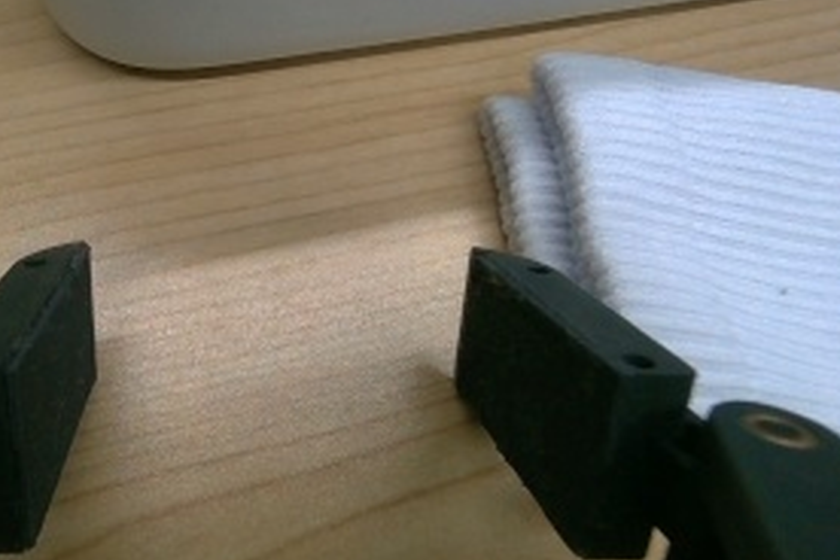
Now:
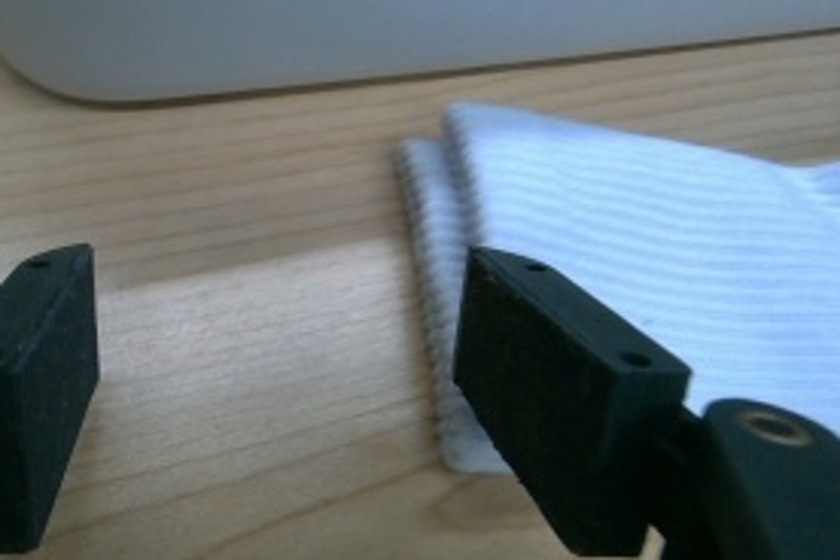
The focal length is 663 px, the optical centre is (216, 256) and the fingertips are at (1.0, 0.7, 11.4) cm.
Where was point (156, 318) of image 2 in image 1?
[226, 295]
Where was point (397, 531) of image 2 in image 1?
[496, 526]
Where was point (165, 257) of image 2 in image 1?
[234, 231]
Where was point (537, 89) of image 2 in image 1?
[639, 41]
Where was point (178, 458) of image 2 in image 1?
[255, 443]
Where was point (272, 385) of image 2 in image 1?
[352, 366]
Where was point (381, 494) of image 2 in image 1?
[475, 488]
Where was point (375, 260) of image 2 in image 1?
[462, 230]
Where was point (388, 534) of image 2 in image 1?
[487, 529]
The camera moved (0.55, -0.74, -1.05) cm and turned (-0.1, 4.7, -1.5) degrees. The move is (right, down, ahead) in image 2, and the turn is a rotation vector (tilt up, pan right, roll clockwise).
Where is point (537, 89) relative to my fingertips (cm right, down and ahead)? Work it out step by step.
Match in image 1: (639, 41)
Lens distortion: small
With the camera's turn undone = (639, 41) rotated by (0.1, -4.7, 1.5) degrees = (571, 60)
Parallax in x = 571 - 537 = 34 px
Pixels from centre = 571 - 216 = 355 px
Depth = (focal length × move right - pixels from centre × move ahead) / parallax = (663 × 0.55 - 355 × (-1.05)) / 34 = (364.65 - (-372.75)) / 34 = 737.4 / 34 = 21.7 cm
Right of the camera = (x - centre x) × depth / focal length = (537 - 216) × 21.7 / 663 = 10.5 cm
Down from the camera = (y - centre y) × depth / focal length = (89 - 256) × 21.7 / 663 = -5.5 cm
Offset = (right, down, depth) - fingertips = (10.5, -5.5, 21.7) - (1.0, 0.7, 11.4) = (9.5, -6.2, 10.3) cm
Between the fingers? no
